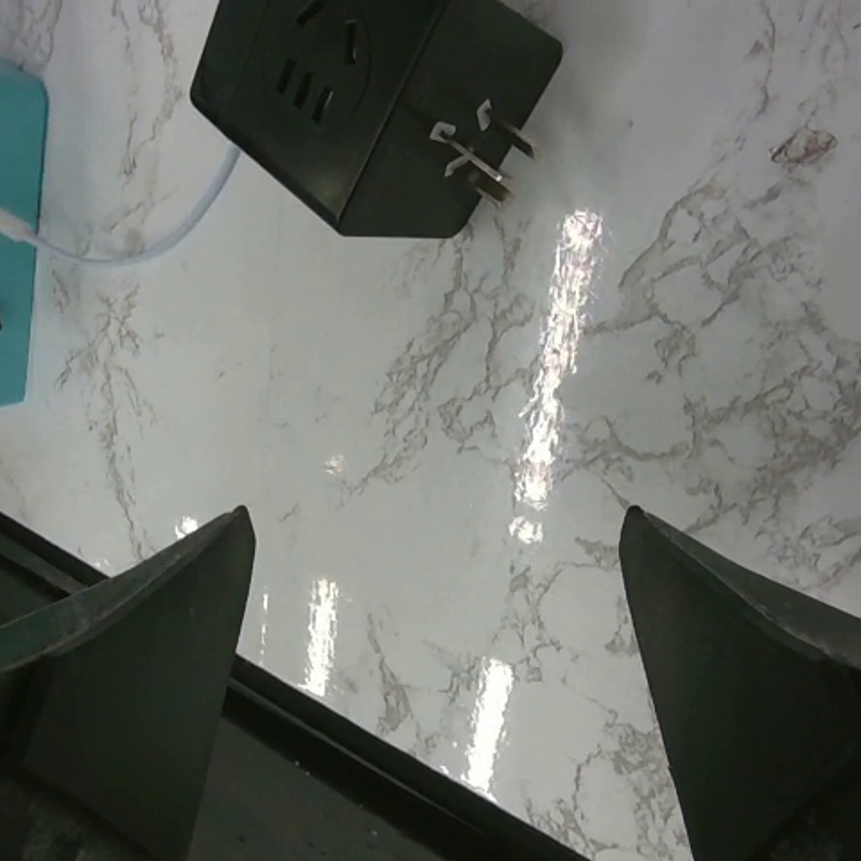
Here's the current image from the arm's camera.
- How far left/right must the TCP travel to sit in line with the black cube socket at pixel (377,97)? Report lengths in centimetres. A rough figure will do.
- 1 centimetre to the left or so.
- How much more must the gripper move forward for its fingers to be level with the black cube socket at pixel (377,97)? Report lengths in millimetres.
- It's 70 millimetres.
